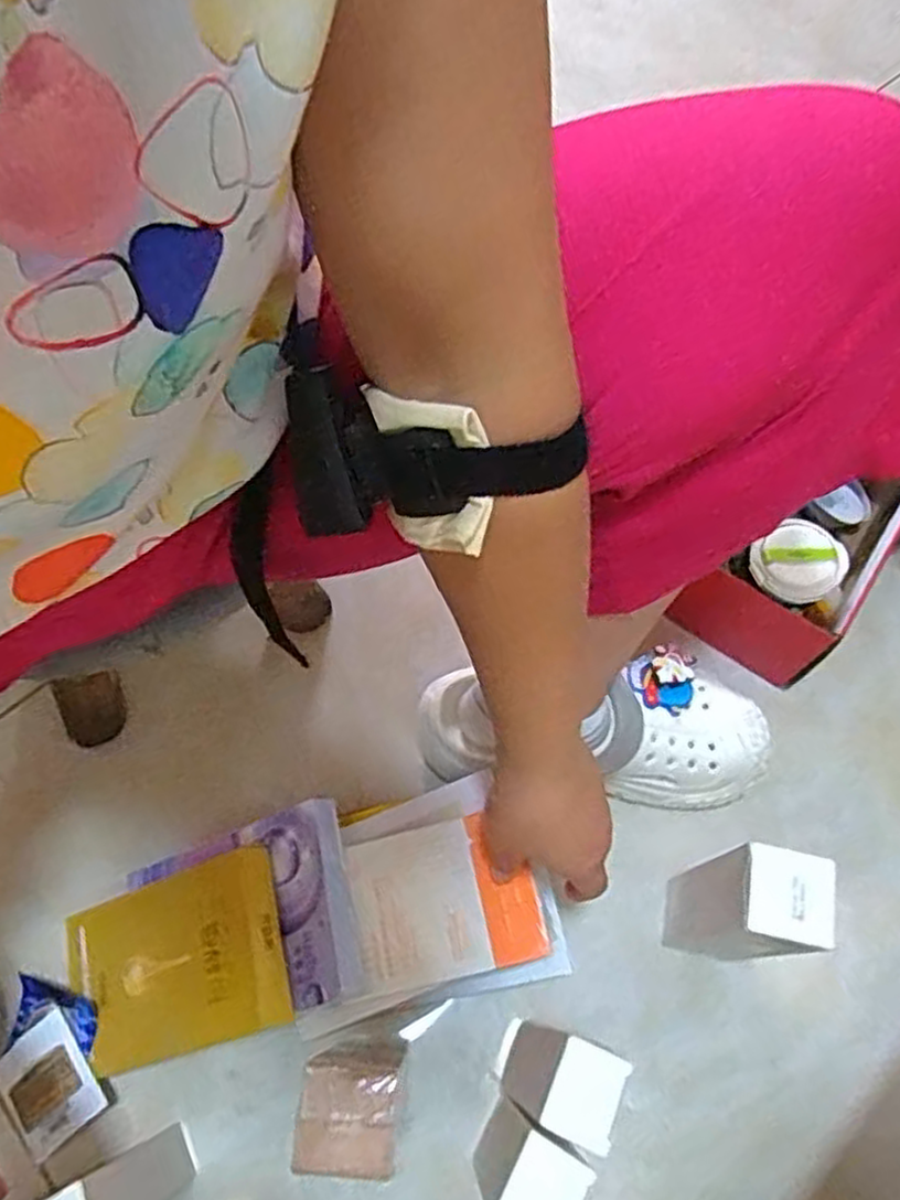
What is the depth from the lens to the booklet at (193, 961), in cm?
52.4
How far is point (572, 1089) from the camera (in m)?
0.461
